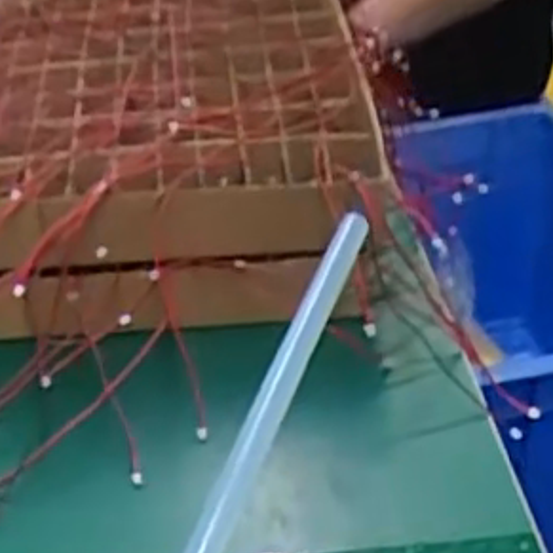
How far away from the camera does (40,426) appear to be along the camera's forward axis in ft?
1.814

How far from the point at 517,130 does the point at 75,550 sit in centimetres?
84.3

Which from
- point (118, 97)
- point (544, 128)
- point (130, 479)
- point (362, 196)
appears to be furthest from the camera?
point (544, 128)

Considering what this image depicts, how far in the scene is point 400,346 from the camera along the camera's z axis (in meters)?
0.608

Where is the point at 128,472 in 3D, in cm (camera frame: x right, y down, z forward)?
(-7.3, 9.7, 53.3)

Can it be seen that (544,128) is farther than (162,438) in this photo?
Yes

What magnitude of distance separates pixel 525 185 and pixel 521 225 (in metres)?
0.046

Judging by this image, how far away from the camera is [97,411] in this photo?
0.544 metres

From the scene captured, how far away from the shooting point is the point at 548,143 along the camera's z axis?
1.219 m

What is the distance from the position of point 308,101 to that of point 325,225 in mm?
102

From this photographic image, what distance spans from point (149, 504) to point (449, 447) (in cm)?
15.4

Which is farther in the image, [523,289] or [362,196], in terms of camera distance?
[523,289]

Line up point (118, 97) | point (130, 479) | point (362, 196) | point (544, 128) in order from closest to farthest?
point (130, 479) < point (362, 196) < point (118, 97) < point (544, 128)

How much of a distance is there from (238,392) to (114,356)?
7.3 centimetres

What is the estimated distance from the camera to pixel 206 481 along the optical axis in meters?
0.542

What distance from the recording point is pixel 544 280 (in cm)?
126.2

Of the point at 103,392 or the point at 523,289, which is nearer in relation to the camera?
the point at 103,392

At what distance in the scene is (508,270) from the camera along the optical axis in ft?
4.124

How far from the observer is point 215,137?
622mm

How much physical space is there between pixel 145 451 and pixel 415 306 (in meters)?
0.185

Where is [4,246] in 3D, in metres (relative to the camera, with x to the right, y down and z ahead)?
(-0.147, -0.017, 0.581)

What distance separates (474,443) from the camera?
21.76 inches

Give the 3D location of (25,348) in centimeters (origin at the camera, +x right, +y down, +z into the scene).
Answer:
(-14.8, 4.3, 63.5)
